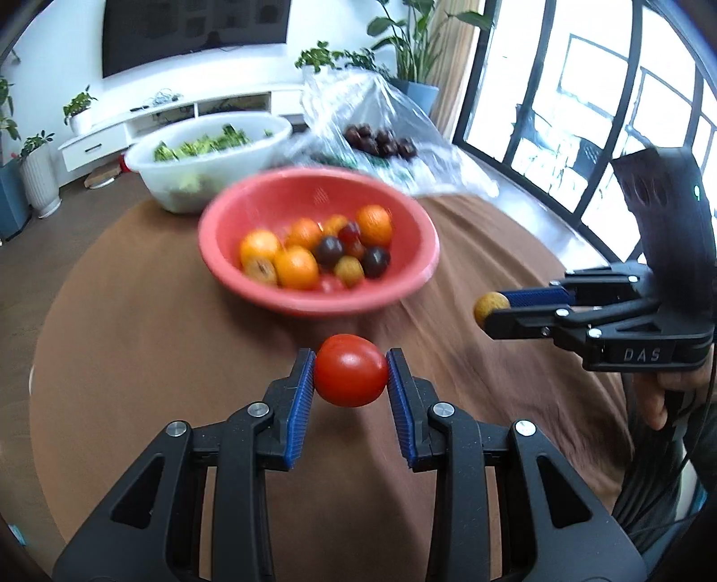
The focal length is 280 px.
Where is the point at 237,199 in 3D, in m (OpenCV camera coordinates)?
(-0.106, -0.082, 0.236)

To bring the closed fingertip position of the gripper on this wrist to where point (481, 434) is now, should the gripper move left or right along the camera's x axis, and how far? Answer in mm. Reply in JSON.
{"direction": "right", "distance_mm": 41}

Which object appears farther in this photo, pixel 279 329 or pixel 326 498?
pixel 279 329

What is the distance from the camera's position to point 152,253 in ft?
0.811

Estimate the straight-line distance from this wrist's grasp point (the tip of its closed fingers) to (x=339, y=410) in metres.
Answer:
0.064

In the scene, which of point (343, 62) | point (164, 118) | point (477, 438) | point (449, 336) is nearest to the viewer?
point (477, 438)

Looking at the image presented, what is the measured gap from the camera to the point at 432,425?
74mm

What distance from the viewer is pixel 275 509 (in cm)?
12.0

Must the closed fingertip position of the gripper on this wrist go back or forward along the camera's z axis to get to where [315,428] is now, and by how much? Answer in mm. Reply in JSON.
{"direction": "forward", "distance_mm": 31}

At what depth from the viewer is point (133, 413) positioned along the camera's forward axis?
13.8cm

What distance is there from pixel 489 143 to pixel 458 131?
1.089 feet

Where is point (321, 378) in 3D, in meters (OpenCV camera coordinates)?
(-0.012, 0.038, 0.110)

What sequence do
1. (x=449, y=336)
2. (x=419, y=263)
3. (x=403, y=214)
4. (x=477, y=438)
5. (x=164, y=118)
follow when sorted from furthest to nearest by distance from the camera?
(x=164, y=118), (x=403, y=214), (x=449, y=336), (x=419, y=263), (x=477, y=438)

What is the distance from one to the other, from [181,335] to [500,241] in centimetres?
39.7

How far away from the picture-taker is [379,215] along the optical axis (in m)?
0.254

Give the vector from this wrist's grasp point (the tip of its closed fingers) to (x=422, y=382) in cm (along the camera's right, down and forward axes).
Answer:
(2.7, 0.0, -3.5)

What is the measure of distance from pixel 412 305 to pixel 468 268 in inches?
3.97

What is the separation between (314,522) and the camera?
11.7 centimetres

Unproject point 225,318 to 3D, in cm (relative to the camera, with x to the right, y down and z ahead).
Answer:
(-10.2, 2.5, 20.9)

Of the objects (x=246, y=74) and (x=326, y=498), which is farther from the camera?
(x=246, y=74)

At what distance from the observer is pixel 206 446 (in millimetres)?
63

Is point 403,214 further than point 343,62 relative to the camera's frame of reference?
No

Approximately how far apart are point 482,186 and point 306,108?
0.828ft

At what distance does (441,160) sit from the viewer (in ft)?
1.219

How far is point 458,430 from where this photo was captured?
0.067 m

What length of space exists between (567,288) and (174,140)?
531 mm

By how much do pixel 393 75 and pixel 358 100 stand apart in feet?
6.988
